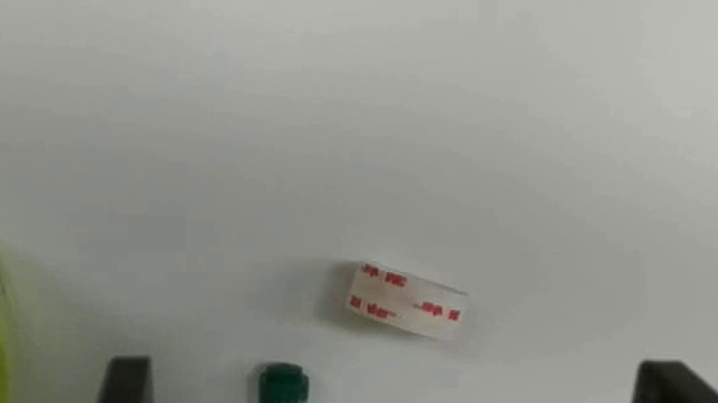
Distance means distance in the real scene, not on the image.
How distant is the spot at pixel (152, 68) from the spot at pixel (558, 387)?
The distance is about 21.9 centimetres.
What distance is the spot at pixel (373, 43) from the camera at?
I'd say 35.7 centimetres.
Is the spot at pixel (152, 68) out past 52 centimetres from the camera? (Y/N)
N.
